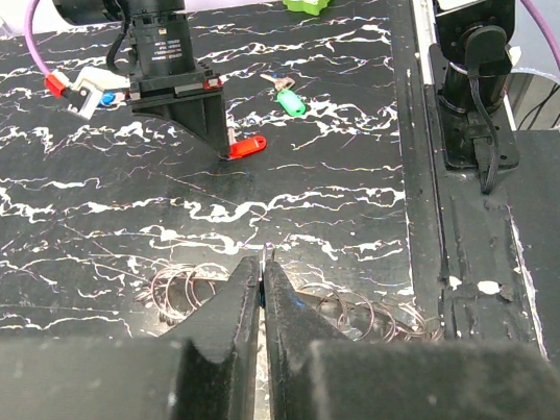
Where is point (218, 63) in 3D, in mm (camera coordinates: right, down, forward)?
(-90, -215, 598)

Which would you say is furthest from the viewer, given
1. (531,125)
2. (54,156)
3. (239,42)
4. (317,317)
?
(239,42)

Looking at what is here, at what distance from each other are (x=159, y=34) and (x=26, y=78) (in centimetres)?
43.0

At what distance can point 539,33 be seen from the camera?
1.719ft

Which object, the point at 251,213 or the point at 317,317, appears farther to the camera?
the point at 251,213

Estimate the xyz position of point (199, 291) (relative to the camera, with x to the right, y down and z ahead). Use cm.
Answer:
(-8.1, 8.2, 40.8)

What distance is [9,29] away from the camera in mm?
779

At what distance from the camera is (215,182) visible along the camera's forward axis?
479 millimetres

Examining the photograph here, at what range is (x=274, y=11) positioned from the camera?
642mm

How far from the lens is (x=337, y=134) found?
1.601 feet

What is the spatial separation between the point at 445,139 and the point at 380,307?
20.8 cm

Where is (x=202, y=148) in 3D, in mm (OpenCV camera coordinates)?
(-97, -77, 513)

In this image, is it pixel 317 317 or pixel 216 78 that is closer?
pixel 317 317

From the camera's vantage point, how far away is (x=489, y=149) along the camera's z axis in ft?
1.417

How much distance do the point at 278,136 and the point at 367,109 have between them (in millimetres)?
112

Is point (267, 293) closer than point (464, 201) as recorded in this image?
Yes

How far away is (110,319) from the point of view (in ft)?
1.337

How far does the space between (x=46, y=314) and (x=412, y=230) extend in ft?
1.287

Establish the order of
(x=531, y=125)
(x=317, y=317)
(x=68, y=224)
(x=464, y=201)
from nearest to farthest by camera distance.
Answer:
1. (x=317, y=317)
2. (x=464, y=201)
3. (x=531, y=125)
4. (x=68, y=224)

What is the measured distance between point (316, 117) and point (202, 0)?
342 mm

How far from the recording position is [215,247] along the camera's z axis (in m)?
0.433

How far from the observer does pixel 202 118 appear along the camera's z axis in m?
0.440
